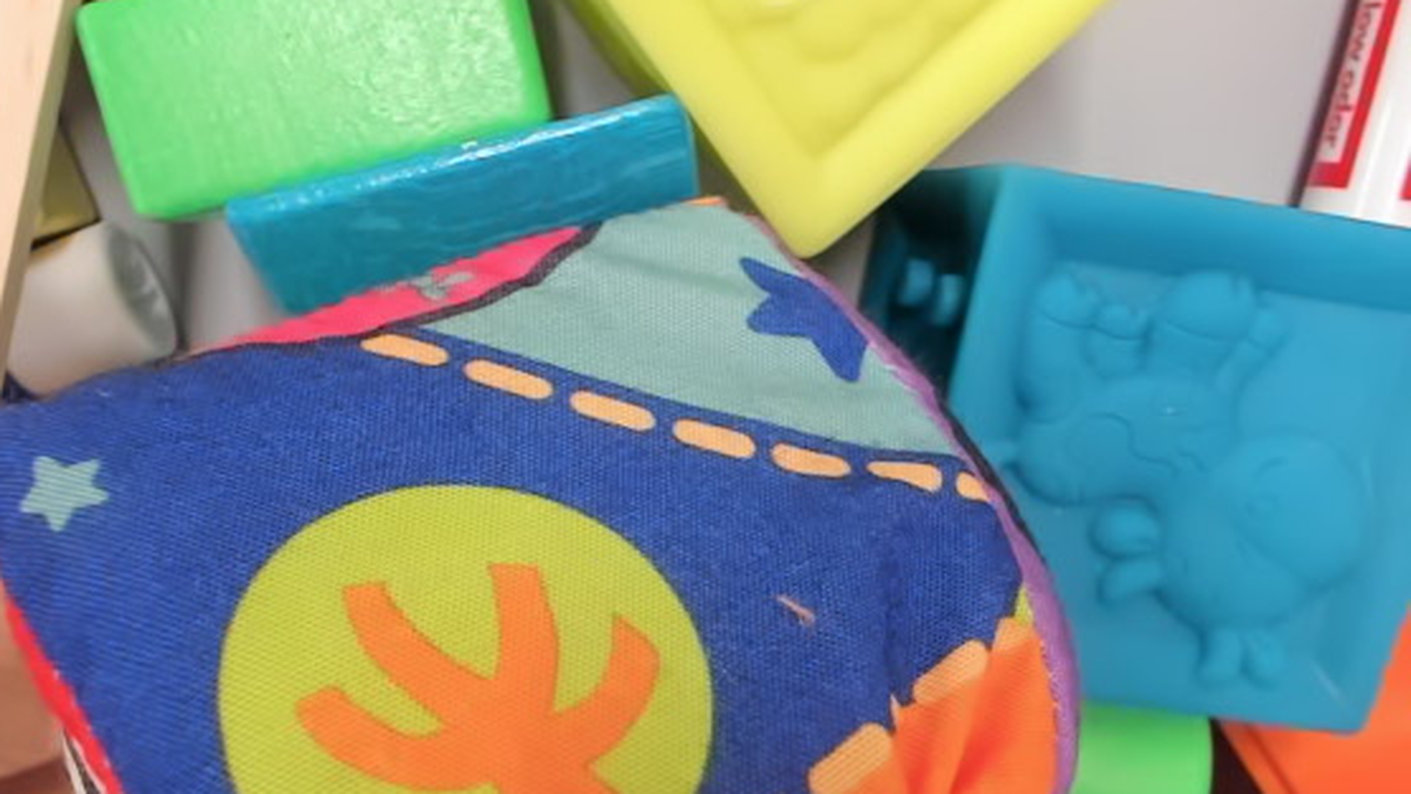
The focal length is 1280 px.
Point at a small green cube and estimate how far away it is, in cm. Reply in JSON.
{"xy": [298, 64], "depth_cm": 13.3}
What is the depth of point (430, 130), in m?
0.135
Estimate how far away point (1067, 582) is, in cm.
14.2
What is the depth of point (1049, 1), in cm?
13.1
